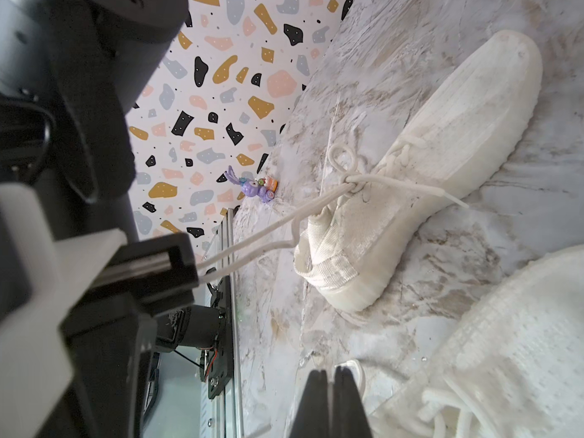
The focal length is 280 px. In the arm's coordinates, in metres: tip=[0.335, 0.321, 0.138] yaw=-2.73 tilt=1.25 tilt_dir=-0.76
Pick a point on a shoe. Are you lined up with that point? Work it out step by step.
Shoe: pixel (461, 135)
Going straight down, the gripper lands at: (445, 397)
Gap right in the image ≈ 0.041 m
Gap up in the image ≈ 0.144 m
Image right, in the arm's axes = (cos(yaw), sin(yaw)) = (cos(-2.73), sin(-2.73)) = (-0.916, -0.400)
Image up, in the arm's axes = (-sin(yaw), cos(yaw)) = (0.400, -0.916)
Move = gap right * image right + gap up * image up = 0.041 * (-0.916, -0.400) + 0.144 * (0.400, -0.916) = (0.020, -0.148) m
New position = tip + move = (0.335, 0.321) + (0.020, -0.148) = (0.355, 0.173) m
Distance to move = sqrt(0.020^2 + (-0.148)^2) = 0.149 m
Lined up (within 0.02 m)? 0.149 >= 0.02, so no
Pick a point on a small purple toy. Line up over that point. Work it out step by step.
Small purple toy: pixel (260, 187)
Going straight down, the gripper lands at: (445, 397)
Gap right in the image ≈ -0.298 m
Gap up in the image ≈ 0.322 m
Image right, in the arm's axes = (cos(yaw), sin(yaw)) = (cos(-2.73), sin(-2.73)) = (-0.916, -0.400)
Image up, in the arm's axes = (-sin(yaw), cos(yaw)) = (0.400, -0.916)
Move = gap right * image right + gap up * image up = -0.298 * (-0.916, -0.400) + 0.322 * (0.400, -0.916) = (0.402, -0.176) m
New position = tip + move = (0.335, 0.321) + (0.402, -0.176) = (0.737, 0.145) m
Distance to move = sqrt(0.402^2 + (-0.176)^2) = 0.439 m
Lined up before moving (within 0.02 m)? 0.439 >= 0.02, so no
